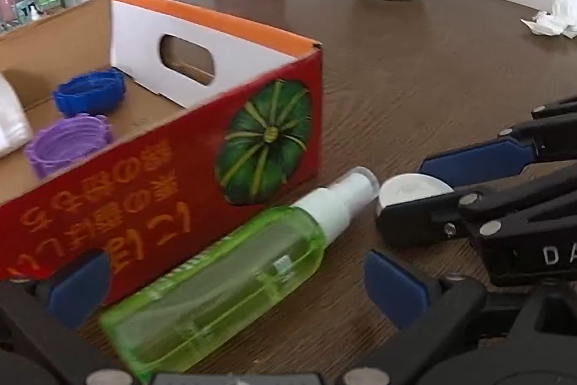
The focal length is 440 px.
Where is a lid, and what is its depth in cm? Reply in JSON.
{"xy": [409, 189], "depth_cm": 18.9}
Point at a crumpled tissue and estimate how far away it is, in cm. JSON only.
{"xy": [562, 10], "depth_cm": 37.2}
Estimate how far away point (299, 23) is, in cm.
43.7
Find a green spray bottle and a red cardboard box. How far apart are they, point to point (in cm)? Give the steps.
Green spray bottle: at (218, 288), depth ~ 14.2 cm
Red cardboard box: at (148, 216), depth ~ 16.2 cm
Gap in the image plane ~ 3.5 cm
Depth gap = 16.2 - 14.2 = 2.0 cm
Distance = sqrt(gap in the image plane**2 + depth gap**2) = sqrt(3.5**2 + 2.0**2) = 4.0 cm
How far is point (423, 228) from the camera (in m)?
0.16
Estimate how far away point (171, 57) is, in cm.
30.3
